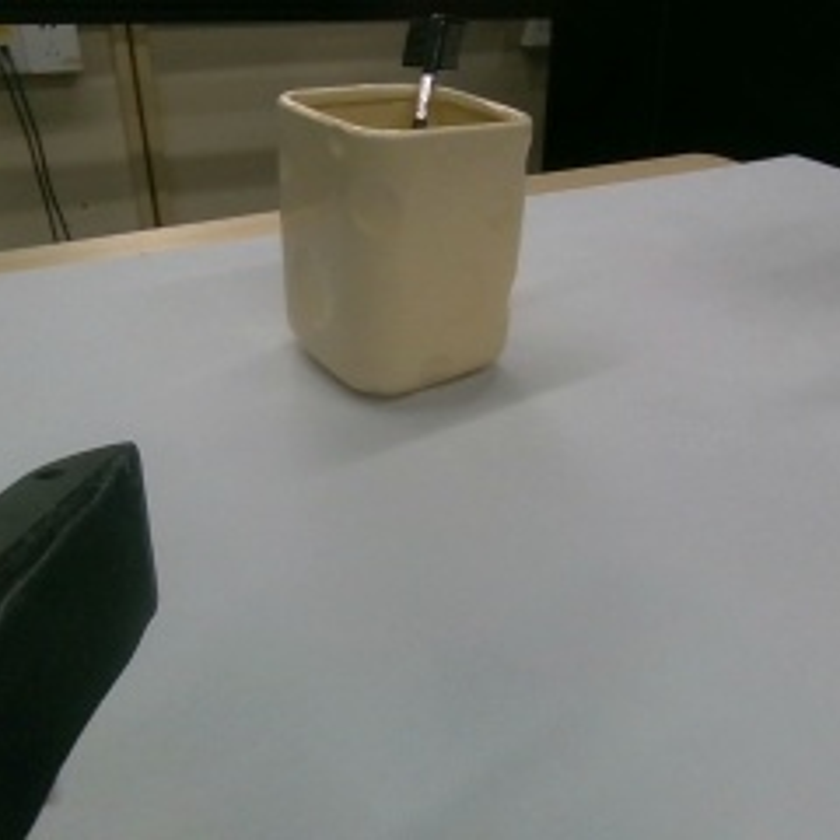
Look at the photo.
Question: Set the gripper width for the cup: how wide is it?
Answer: I'd put it at 9.5 cm.

Question: How much does the cup measure along its longest side?
Answer: 13.5 cm.

Question: What's the camera depth reading for the cup?
Answer: It's 27.4 cm away.

